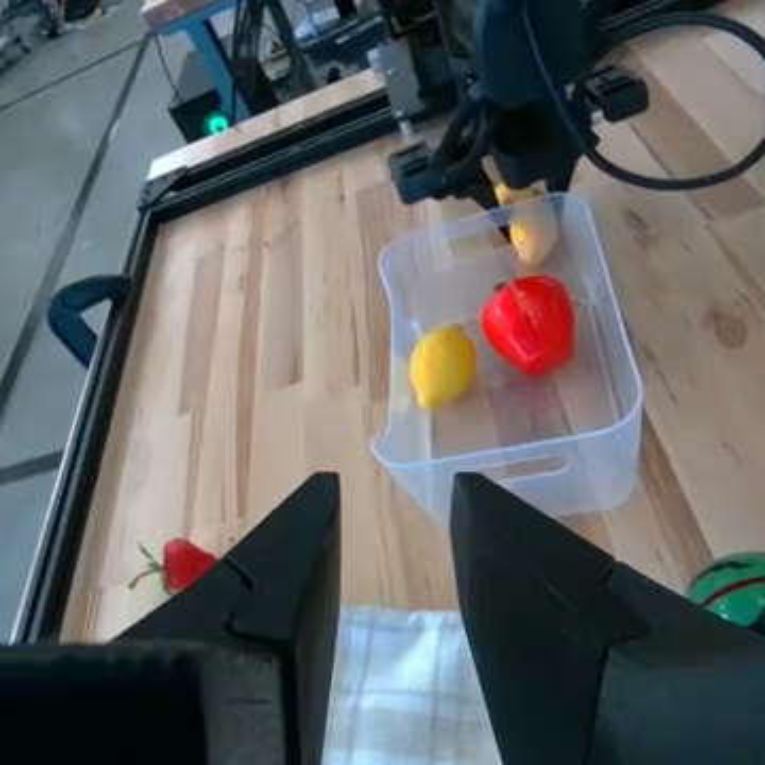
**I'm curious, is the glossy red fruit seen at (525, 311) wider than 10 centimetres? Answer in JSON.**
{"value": false}

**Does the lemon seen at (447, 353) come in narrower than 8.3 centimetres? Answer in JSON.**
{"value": true}

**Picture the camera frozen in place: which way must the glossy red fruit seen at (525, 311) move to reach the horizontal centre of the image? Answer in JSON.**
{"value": "left"}

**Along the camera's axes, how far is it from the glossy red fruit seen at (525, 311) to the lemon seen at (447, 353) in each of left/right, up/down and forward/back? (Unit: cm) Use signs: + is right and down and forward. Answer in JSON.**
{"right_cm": -4.7, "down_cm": 2.6, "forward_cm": 2.6}

